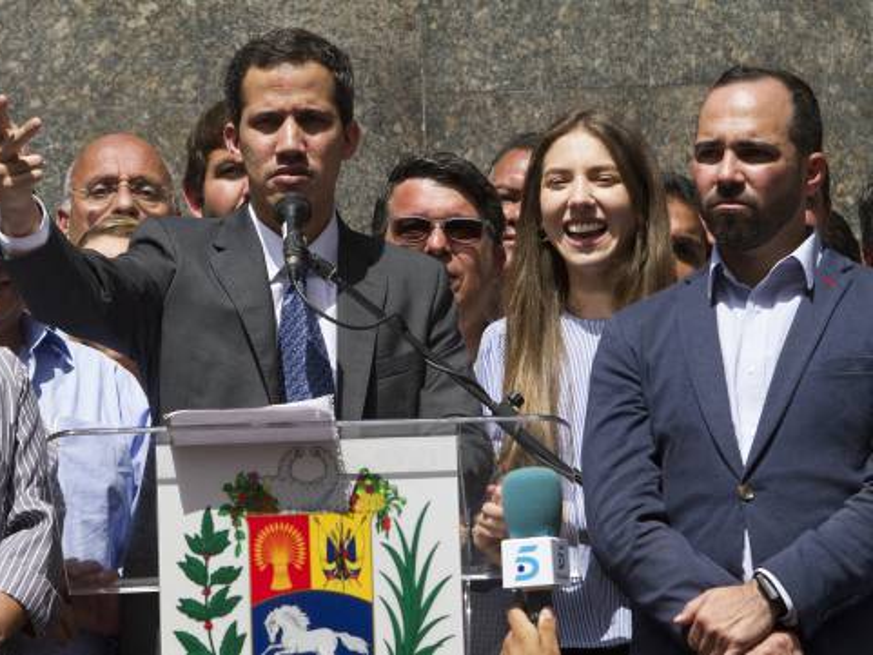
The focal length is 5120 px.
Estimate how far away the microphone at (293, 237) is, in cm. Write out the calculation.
Opposite edges: (291, 193), (303, 279)
Actual span across the view ~ 19.7 cm
Apparent span = sqrt((303 - 291)**2 + (279 - 193)**2) = 87 px
Distance from the camera = focal length * actual span / apparent span = 5120 * 19.7 / 87 = 1159.4 cm
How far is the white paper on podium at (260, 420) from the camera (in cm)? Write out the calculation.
Opposite edges: (164, 434), (335, 417)
Actual span across the view ~ 35.9 cm
Apparent span = sqrt((335 - 164)**2 + (434 - 417)**2) = 172 px
Distance from the camera = focal length * actual span / apparent span = 5120 * 35.9 / 172 = 1068.7 cm
